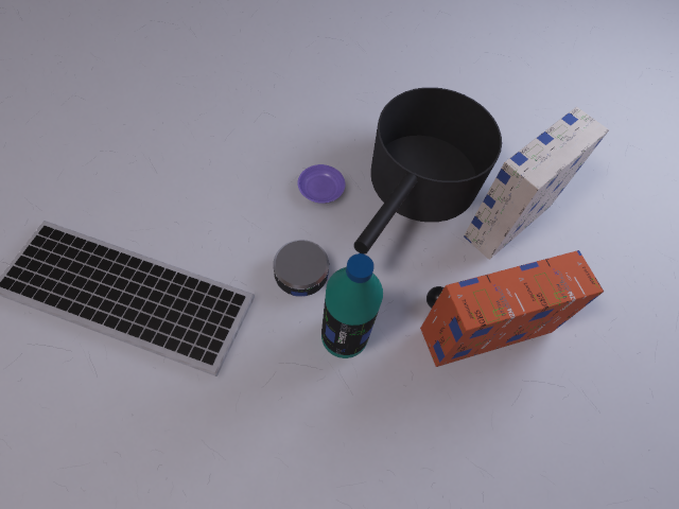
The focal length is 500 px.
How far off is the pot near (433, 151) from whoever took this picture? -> 92.1 cm
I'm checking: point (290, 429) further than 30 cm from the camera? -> Yes
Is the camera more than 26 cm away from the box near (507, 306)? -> Yes
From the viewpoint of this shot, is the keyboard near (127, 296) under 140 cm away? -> Yes
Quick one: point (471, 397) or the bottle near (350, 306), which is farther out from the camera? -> Point (471, 397)
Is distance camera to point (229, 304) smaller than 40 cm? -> No
